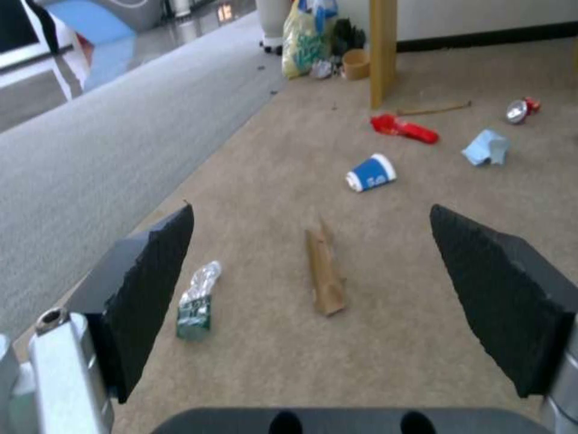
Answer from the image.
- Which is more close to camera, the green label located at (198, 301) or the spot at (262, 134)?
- The green label located at (198, 301).
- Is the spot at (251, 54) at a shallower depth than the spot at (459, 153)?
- No.
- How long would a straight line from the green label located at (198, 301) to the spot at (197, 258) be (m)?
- 0.176 m.
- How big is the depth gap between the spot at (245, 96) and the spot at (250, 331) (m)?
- 1.060 m.
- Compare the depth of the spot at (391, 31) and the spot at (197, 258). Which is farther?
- The spot at (391, 31).
